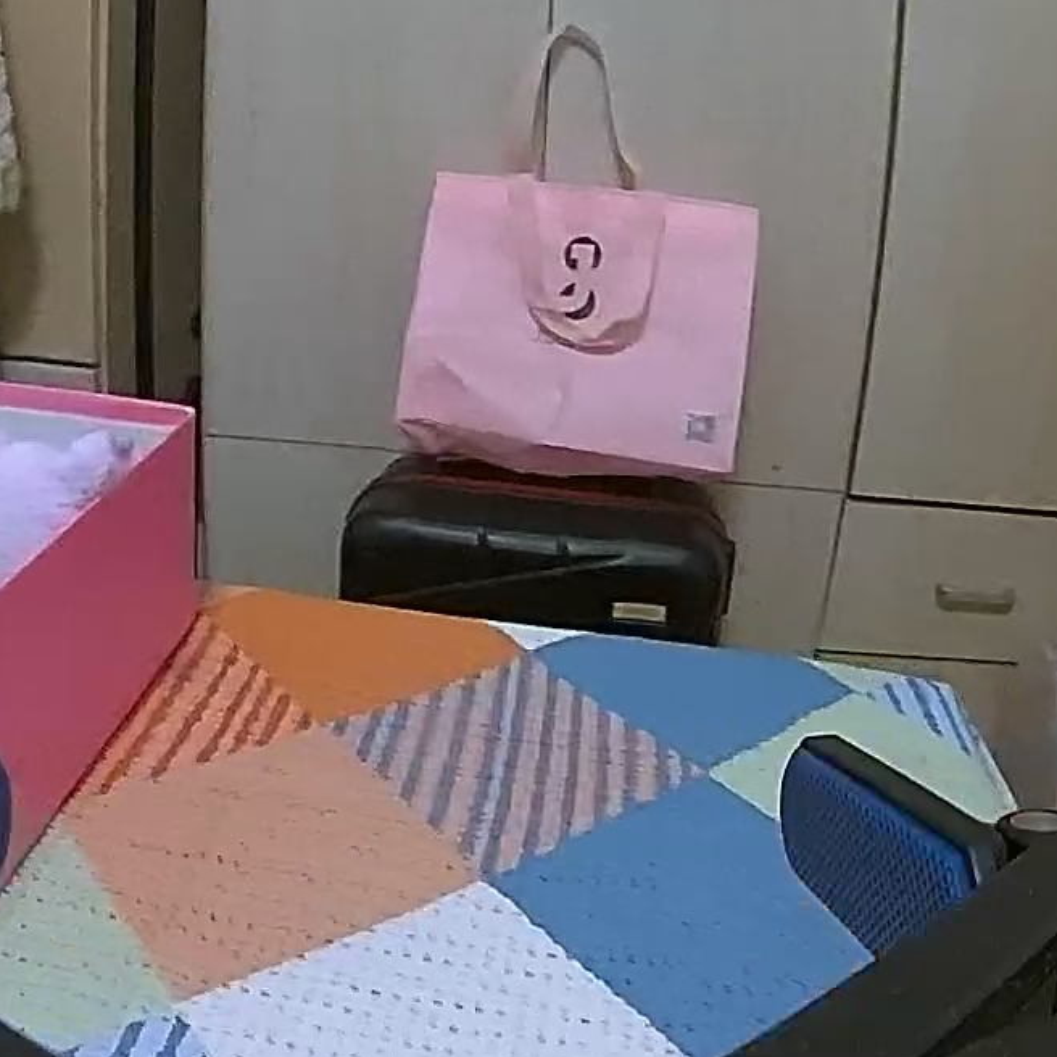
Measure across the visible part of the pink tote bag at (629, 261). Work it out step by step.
Real size ≈ 31.4 cm
Endpoints: (425, 232), (755, 279)
Size in pixels = √((755 − 425)² + (279 − 232)²) = 333 px
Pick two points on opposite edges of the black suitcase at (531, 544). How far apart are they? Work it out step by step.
Real size ≈ 35.7 cm
Endpoints: (345, 523), (734, 567)
Size in pixels = √((734 − 345)² + (567 − 523)²) = 391 px
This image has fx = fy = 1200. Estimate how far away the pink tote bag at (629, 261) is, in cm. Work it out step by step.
Depth = focal length × real size ÷ size in pixels = 1200 × 31.4 ÷ 333 = 113.2 cm
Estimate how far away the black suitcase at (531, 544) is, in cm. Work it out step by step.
Depth = focal length × real size ÷ size in pixels = 1200 × 35.7 ÷ 391 = 109.6 cm
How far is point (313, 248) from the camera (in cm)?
122.5
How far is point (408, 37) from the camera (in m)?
1.138
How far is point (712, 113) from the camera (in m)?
1.115
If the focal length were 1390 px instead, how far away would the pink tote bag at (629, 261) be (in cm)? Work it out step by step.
Depth = focal length × real size ÷ size in pixels = 1390 × 31.4 ÷ 333 = 131.1 cm
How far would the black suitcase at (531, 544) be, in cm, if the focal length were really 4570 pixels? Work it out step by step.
Depth = focal length × real size ÷ size in pixels = 4570 × 35.7 ÷ 391 = 417.3 cm
